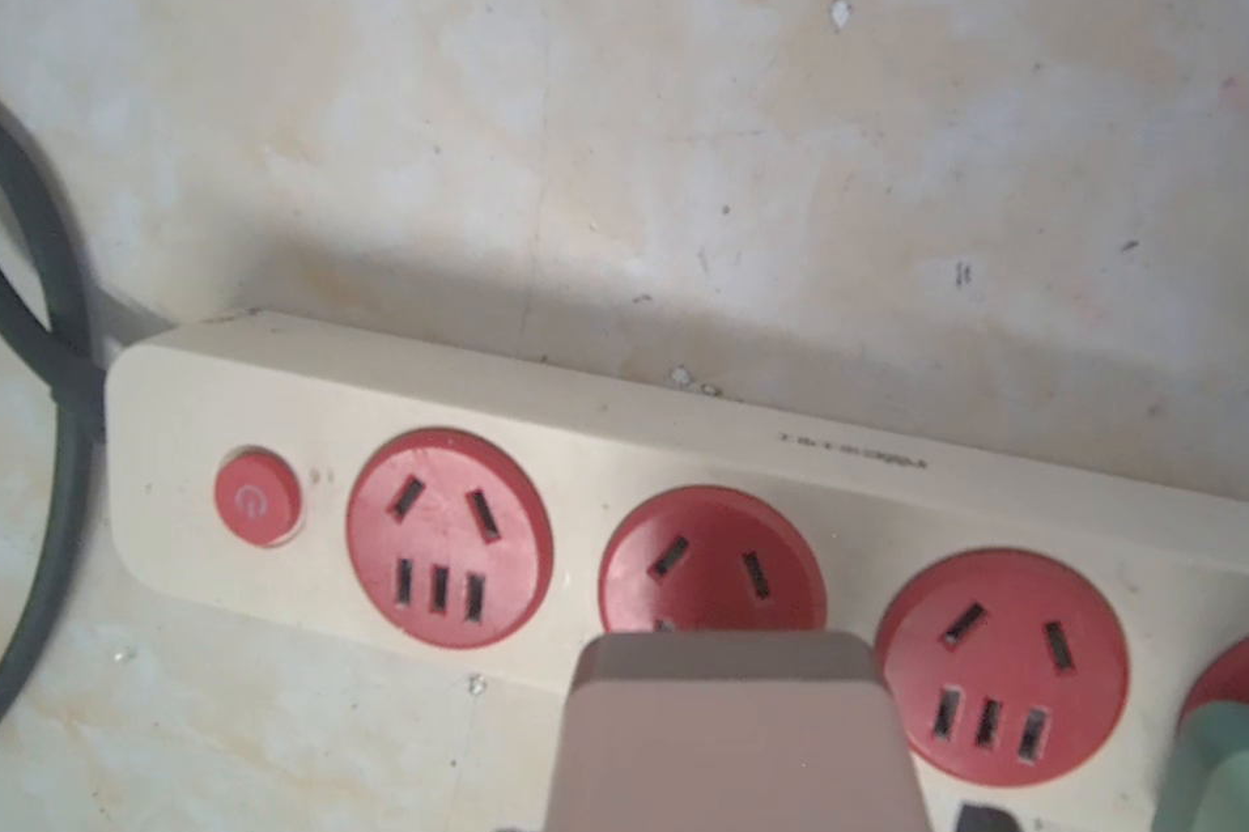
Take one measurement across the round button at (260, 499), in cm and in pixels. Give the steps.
Physical span ~ 1.6 cm
Endpoints: (224, 463), (293, 532)
Span in pixels = sqrt((293 - 224)**2 + (532 - 463)**2) = 98 px
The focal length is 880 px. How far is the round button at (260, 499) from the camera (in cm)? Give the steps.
Depth = focal length * physical span / span in pixels = 880 * 1.6 / 98 = 14.4 cm
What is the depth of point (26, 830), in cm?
22.7
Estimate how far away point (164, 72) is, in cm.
17.0
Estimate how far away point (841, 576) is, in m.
0.136
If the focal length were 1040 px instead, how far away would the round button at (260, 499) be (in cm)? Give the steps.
Depth = focal length * physical span / span in pixels = 1040 * 1.6 / 98 = 17.0 cm
